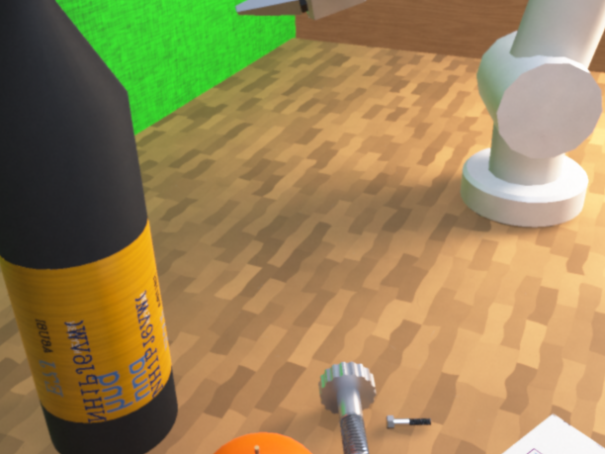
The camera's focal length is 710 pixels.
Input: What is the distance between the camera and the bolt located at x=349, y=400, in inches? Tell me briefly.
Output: I'd estimate 18.5 in.
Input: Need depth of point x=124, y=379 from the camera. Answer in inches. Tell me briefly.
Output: Point x=124, y=379 sits about 17.1 in away.
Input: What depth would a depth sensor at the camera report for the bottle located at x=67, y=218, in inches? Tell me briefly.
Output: The bottle located at x=67, y=218 sits about 14.5 in away.
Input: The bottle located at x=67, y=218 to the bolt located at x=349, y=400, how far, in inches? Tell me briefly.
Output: They're about 8.6 in apart.
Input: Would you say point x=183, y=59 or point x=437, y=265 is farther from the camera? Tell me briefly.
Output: Point x=183, y=59, it's more distant.
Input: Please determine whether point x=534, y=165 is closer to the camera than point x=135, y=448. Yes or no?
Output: no
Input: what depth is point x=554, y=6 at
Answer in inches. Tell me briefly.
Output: I'd say 24.1 in.
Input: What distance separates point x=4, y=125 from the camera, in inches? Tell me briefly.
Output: Depth: 13.5 in.
